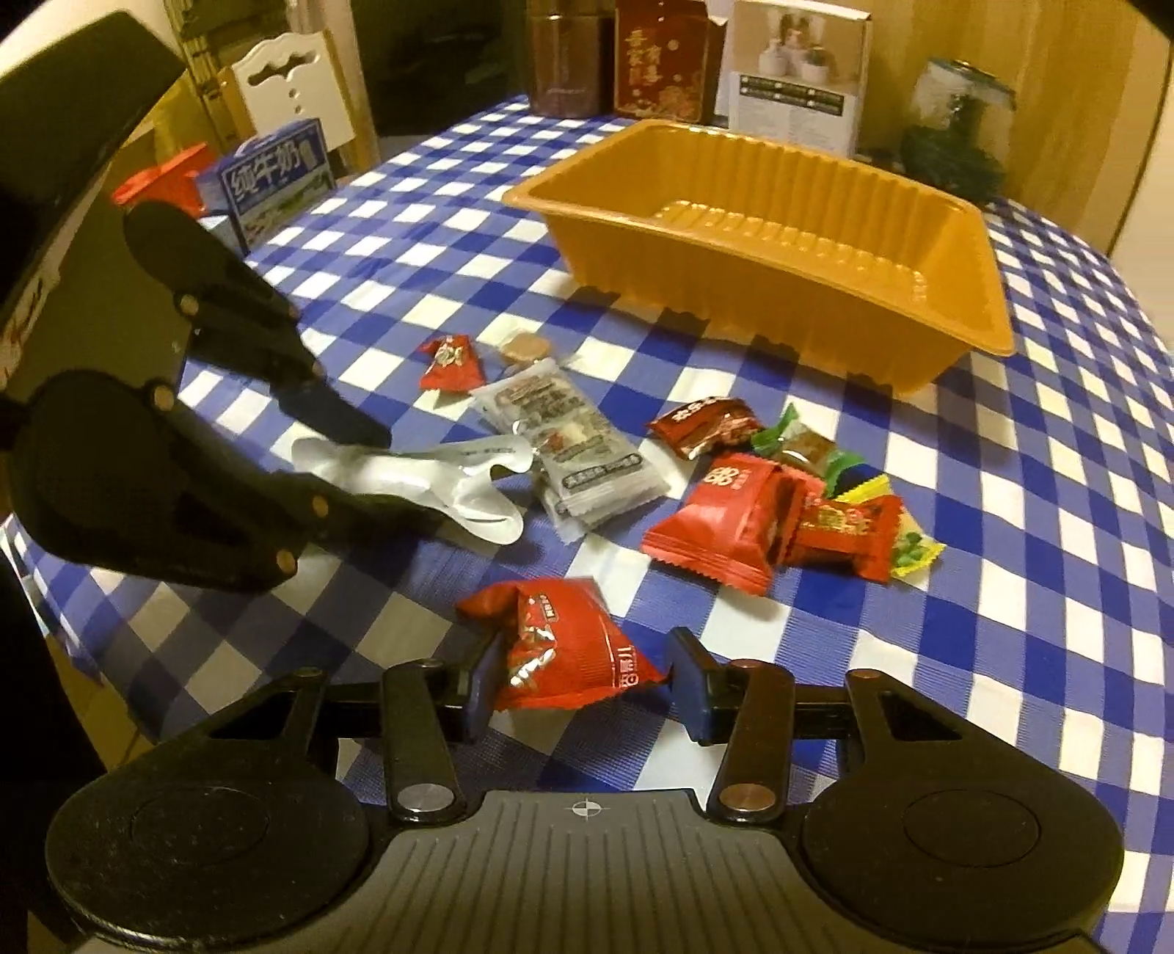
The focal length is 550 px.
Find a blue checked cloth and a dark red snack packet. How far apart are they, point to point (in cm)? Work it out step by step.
Blue checked cloth: at (1033, 461), depth ≈ 22.8 cm
Dark red snack packet: at (703, 425), depth ≈ 22.6 cm
Offset in the image plane ≈ 19.7 cm
Depth offset = 22.8 − 22.6 = 0.2 cm
Distance = √(offset in the image plane² + depth offset²) = √(19.7² + 0.2²) = 19.7 cm
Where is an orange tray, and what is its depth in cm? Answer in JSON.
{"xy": [866, 269], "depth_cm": 33.2}
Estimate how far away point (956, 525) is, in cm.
20.7
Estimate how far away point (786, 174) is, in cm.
33.9
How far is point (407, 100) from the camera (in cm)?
75.7
